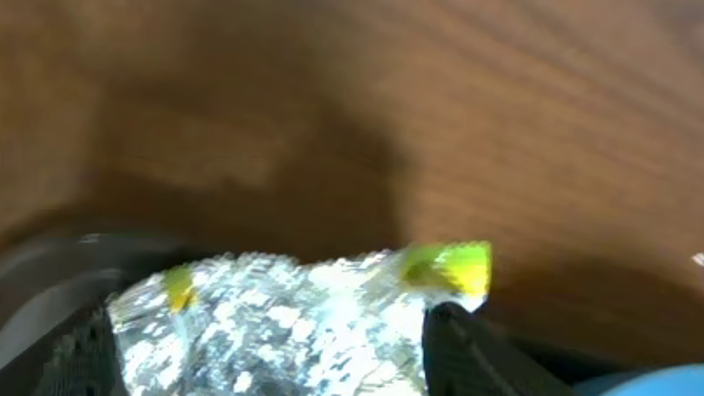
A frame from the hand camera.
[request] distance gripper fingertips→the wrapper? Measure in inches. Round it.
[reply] 2 inches
